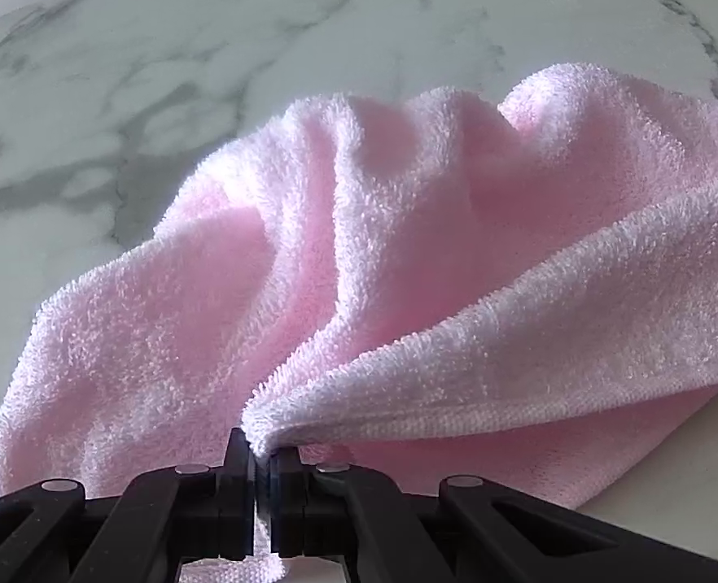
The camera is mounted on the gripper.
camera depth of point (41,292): 234 mm
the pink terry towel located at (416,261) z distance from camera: 156 mm
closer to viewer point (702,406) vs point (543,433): point (543,433)
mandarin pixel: can't see any mandarin
